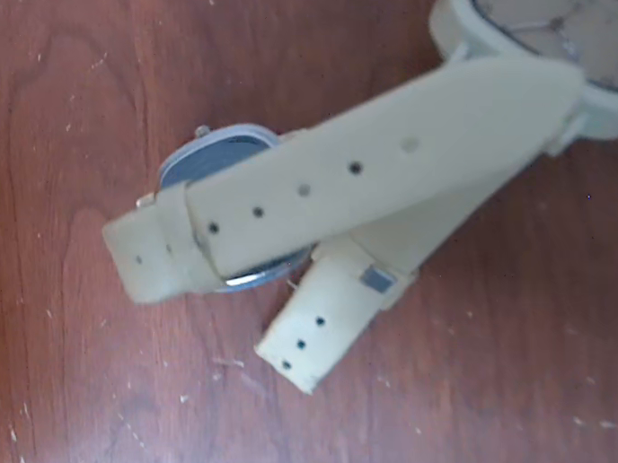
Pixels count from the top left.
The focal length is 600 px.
- distance from camera to the point at (290,93): 14.4 cm.
- estimated 3D distance, the point at (5,382) to the point at (410,39): 13.3 cm.
- measured depth of the point at (5,382): 16.2 cm.
- camera depth of the point at (459,257): 14.6 cm.
- the point at (410,39) z distance from camera: 14.0 cm.
- the point at (613,218) range from camera: 14.3 cm.
- distance between the point at (611,397) and the point at (240,321): 6.9 cm.
